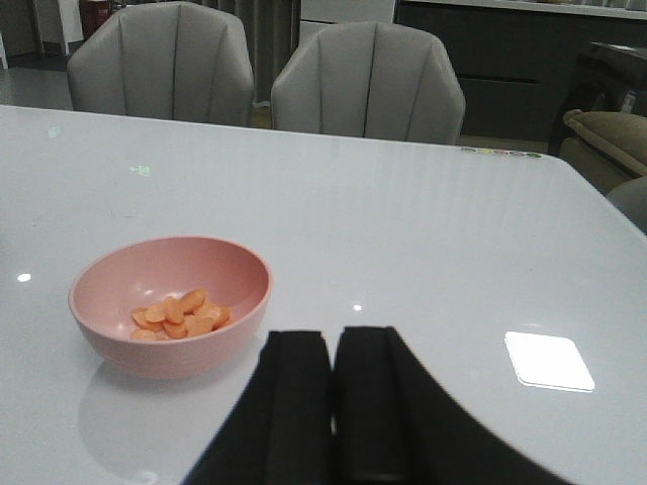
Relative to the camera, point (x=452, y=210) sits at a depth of 643 mm.
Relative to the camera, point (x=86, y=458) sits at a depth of 291 mm.
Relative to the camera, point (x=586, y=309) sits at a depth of 463 mm.
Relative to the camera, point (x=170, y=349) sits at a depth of 304 mm.
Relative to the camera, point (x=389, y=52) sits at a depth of 1304 mm.
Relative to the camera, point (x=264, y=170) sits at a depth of 736 mm.
